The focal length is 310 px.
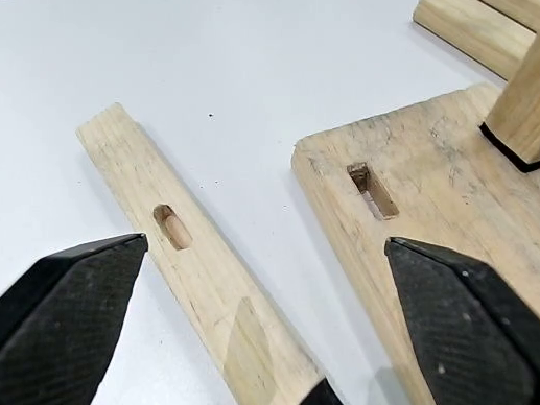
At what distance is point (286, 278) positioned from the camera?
0.18 meters

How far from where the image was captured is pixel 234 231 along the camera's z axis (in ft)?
0.64

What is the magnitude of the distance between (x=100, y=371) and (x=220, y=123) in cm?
19.5

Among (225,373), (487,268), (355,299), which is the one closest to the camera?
(487,268)

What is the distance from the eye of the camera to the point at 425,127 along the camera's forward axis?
20.4 centimetres

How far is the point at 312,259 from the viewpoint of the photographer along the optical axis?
0.19m

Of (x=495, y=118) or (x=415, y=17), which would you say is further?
(x=415, y=17)

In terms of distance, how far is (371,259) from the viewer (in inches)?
6.16

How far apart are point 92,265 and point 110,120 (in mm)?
183

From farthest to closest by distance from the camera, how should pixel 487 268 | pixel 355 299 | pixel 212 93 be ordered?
pixel 212 93 → pixel 355 299 → pixel 487 268

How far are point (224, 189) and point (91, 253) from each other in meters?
0.14

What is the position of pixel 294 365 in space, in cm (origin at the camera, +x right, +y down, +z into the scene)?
(1.0, 7.1, 13.1)

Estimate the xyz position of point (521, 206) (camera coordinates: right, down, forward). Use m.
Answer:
(0.137, 0.002, 0.171)

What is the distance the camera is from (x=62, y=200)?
21.0 cm

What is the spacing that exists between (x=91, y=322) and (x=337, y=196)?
0.14m

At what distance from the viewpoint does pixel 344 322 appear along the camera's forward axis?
16.5 centimetres

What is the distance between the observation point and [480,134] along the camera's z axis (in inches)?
7.89

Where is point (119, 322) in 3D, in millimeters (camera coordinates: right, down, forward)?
(-40, 32, 82)

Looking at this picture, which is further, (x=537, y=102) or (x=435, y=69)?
(x=435, y=69)

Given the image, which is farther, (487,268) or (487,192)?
(487,192)

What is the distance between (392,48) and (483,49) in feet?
0.23

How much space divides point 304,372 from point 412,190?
113 mm

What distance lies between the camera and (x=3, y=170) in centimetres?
22.7
